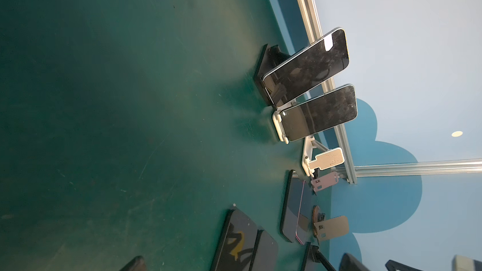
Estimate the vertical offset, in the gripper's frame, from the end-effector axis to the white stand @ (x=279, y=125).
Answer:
4.9 cm down
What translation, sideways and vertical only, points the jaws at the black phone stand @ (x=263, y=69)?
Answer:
4.2 cm right / 5.1 cm up
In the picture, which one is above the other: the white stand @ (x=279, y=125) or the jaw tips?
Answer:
the white stand @ (x=279, y=125)
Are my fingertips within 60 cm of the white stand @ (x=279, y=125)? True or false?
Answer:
true
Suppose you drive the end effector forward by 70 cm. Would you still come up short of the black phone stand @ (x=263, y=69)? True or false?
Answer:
false
